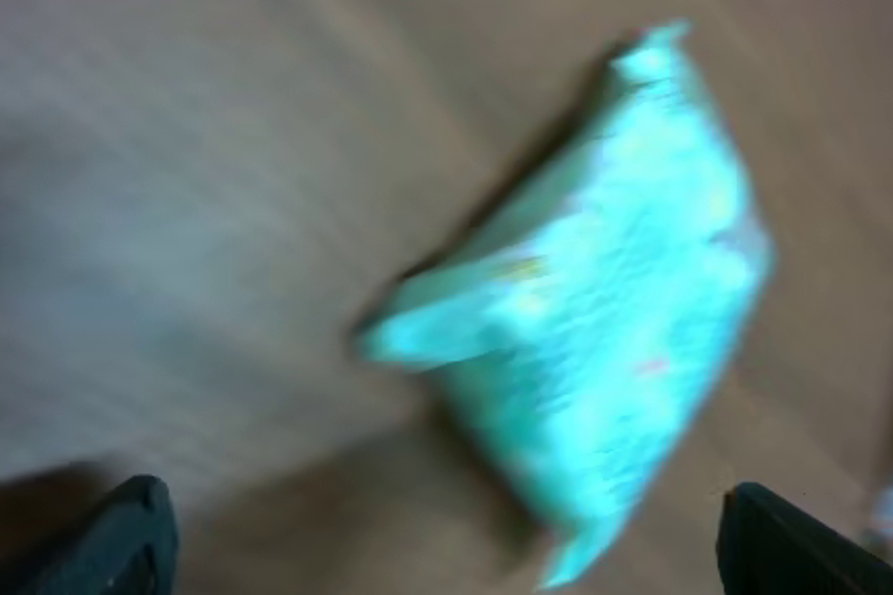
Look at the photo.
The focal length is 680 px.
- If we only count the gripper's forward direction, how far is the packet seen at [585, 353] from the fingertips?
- The packet seen at [585, 353]: 6.4 centimeters.
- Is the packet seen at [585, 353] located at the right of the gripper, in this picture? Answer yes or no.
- Yes
